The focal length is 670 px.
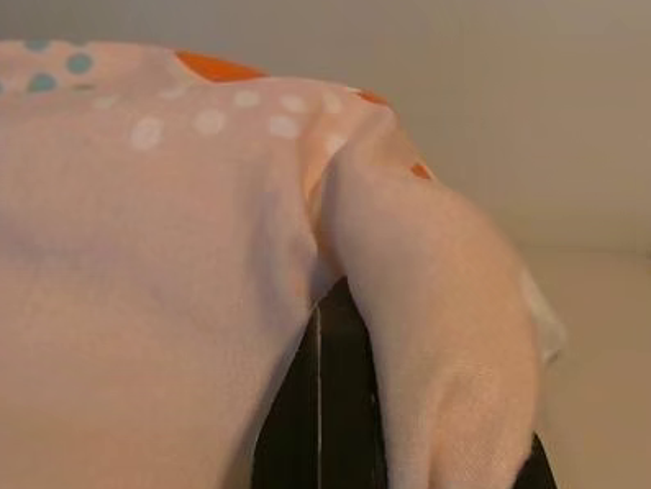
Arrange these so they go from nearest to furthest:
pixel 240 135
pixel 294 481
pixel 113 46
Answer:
pixel 294 481, pixel 240 135, pixel 113 46

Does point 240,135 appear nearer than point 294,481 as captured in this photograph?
No

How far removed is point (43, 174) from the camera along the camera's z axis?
113mm

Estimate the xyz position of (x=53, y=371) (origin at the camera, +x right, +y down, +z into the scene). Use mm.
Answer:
(-38, 18, 93)

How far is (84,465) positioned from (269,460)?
0.028m

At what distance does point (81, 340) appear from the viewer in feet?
0.317

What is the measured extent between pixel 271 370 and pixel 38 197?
0.167ft

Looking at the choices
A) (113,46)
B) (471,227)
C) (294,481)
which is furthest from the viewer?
(113,46)

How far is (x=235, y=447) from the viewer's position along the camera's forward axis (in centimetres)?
8.5

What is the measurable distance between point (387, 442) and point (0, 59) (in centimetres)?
11.9

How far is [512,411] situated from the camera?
69mm

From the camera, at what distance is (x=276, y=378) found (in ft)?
0.300

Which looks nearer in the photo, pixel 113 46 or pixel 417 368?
pixel 417 368

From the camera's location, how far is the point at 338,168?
0.361 ft

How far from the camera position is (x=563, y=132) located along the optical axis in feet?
2.994

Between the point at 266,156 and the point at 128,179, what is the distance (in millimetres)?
24

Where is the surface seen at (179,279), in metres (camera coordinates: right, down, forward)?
(-0.023, 0.005, 0.105)

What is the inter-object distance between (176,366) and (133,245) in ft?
0.076

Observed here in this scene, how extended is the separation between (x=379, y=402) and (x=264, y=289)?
3.4 cm

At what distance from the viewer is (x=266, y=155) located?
117mm

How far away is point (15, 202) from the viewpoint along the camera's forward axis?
11.0cm

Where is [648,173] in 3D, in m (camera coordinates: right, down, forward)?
(0.462, -0.102, 0.943)

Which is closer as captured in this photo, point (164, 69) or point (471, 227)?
point (471, 227)
